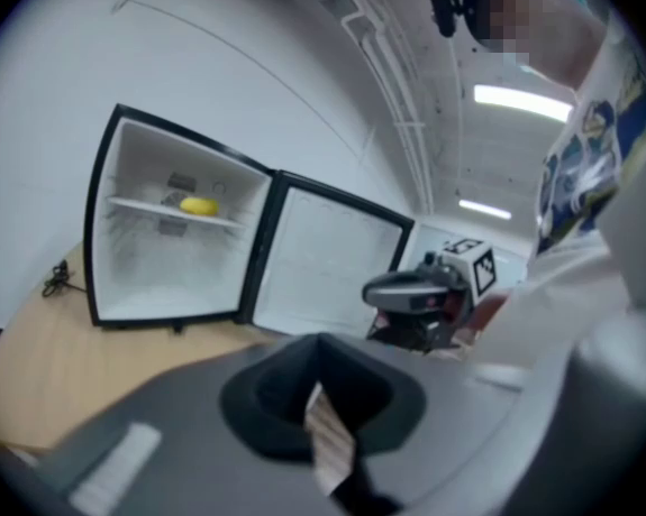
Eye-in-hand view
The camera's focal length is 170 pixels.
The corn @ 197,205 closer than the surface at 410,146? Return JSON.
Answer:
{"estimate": true}
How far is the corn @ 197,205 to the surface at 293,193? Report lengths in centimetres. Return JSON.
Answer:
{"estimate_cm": 24.7}
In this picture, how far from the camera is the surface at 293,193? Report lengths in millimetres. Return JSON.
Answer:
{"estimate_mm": 407}
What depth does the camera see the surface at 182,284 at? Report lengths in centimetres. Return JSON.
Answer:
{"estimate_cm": 46.8}
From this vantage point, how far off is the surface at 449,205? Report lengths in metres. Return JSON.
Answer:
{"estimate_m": 4.054}
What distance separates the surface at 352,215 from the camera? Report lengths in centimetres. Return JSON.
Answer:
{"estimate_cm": 44.6}
